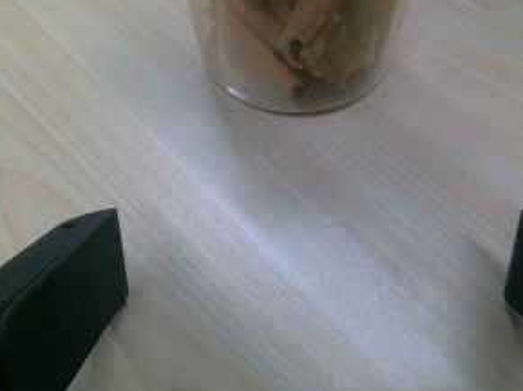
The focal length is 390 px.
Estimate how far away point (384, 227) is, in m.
0.104
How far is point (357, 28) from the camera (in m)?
0.100
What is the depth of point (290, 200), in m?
0.108
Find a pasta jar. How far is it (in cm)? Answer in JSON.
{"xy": [295, 37], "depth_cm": 9.9}
